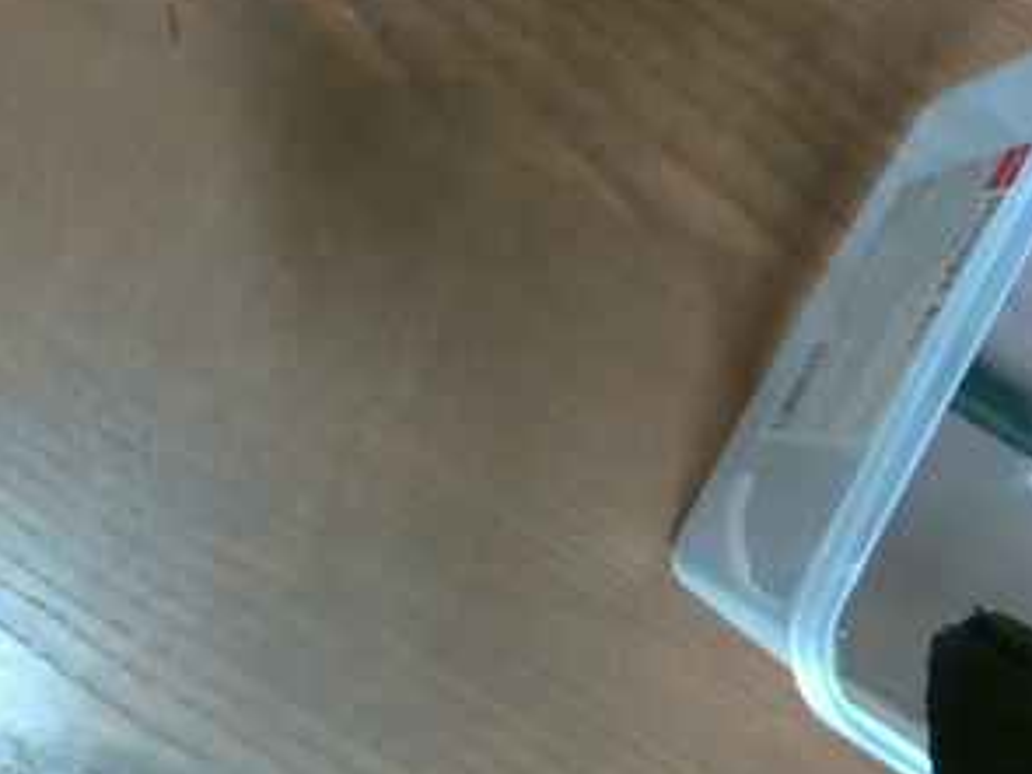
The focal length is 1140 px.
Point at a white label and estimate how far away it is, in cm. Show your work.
Location: (935, 218)
Endpoints: (813, 438), (970, 161)
Size in the image = √((970 − 813)² + (438 − 161)²) = 318 px
Actual size ≈ 7.7 cm
Distance from the camera = focal length × actual size ÷ size in the image = 1140 × 7.7 ÷ 318 = 27.6 cm
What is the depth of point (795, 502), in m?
0.261
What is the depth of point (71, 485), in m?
0.293
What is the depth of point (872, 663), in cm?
32.1
